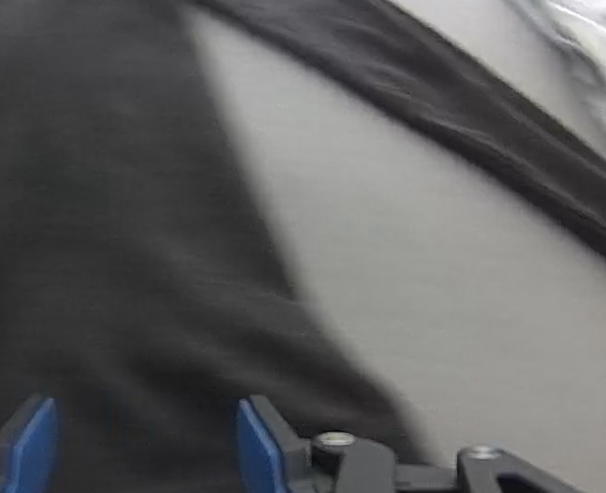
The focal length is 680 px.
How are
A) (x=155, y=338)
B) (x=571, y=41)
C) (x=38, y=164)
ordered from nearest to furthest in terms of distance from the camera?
1. (x=155, y=338)
2. (x=38, y=164)
3. (x=571, y=41)

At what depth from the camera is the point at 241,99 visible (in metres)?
0.363

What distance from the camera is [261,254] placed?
28.7 cm

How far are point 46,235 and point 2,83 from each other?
0.100m

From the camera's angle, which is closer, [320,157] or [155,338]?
[155,338]

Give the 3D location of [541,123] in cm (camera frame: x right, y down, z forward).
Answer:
(15.7, -7.7, 41.8)

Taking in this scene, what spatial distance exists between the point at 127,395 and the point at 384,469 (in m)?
0.157

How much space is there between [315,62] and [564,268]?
0.186 meters

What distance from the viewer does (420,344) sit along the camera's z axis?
0.955ft

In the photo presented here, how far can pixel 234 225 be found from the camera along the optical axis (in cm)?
29.1

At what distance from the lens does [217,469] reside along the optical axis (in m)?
0.224

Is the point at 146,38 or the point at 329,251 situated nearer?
the point at 329,251

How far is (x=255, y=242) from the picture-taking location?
0.289 meters

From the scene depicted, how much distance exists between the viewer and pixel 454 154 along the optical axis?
38.3 cm

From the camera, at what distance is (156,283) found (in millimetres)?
260

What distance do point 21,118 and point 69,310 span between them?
11.0 centimetres

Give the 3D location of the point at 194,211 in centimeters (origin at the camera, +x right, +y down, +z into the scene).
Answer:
(-4.7, -1.5, 29.0)

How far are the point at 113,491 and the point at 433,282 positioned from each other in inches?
6.90

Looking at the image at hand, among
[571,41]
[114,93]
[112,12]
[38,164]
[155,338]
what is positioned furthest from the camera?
[571,41]

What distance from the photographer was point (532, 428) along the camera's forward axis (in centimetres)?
28.1

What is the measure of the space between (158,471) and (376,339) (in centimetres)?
11.2

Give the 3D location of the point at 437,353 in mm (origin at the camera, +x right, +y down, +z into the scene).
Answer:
(60, 46, 292)

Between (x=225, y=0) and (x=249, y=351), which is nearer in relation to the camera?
(x=249, y=351)
